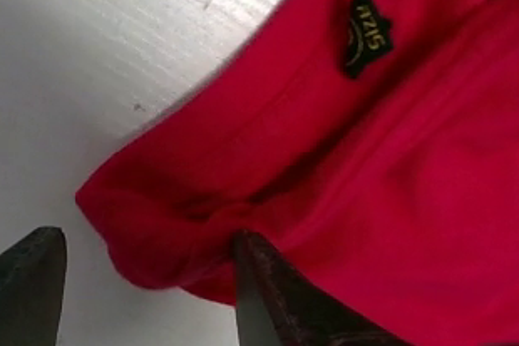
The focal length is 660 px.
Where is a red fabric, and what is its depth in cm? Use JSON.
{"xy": [508, 186], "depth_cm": 17.4}
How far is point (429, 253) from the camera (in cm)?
17.7
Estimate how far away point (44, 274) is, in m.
0.13
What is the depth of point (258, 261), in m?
0.12
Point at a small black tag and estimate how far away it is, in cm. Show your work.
Location: (370, 30)
Edges: (348, 34), (391, 38)
Size in the image = sqrt((391 - 348)^2 + (38 - 34)^2) = 43 px
Real size: about 1.0 cm
Distance = focal length * real size / size in the image = 660 * 1.0 / 43 = 15.3 cm
